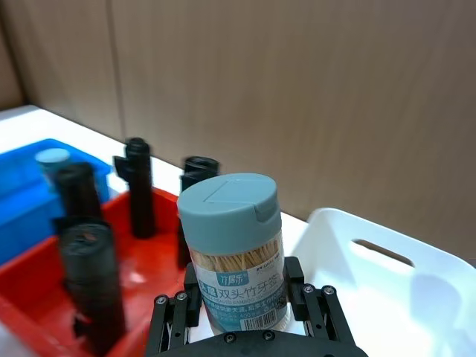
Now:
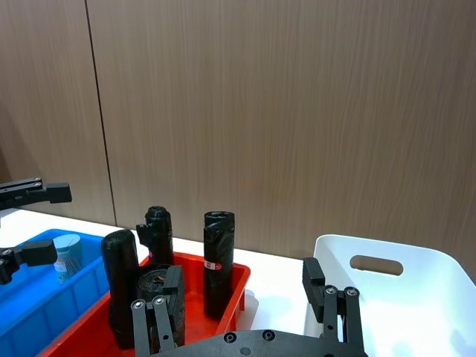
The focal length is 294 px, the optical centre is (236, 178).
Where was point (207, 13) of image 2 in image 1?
out of view
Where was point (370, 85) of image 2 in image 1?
[452, 14]
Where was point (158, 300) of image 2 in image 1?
on the gripper
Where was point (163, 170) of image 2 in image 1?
[171, 92]
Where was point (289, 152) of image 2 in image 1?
[314, 96]
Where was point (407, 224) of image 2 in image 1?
[440, 213]
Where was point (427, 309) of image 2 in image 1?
[426, 316]
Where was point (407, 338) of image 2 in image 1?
[390, 341]
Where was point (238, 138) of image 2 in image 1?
[256, 67]
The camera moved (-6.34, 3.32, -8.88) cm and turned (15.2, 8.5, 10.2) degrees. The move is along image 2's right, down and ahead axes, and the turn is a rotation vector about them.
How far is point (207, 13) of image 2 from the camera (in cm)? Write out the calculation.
Match in image 1: out of view, so can't triangulate
Estimated depth ≈ 52.3 cm
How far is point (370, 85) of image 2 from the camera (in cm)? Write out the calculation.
Match in image 1: (452, 14)
Lens distortion: small
Corrected for the turn = (452, 14) rotated by (-15.2, -8.5, -10.2) degrees = (353, 88)
Disparity in x = 353 - 370 = -17 px
Pixels from centre = 353 - 236 = 117 px
Depth = (focal length · move right - pixels from centre · move ahead) / disparity = (294 · (-6.34) - 117 · (-8.88)) / (-17) = (-1863.96 - (-1038.96)) / (-17) = -825 / (-17) = 48.5 cm
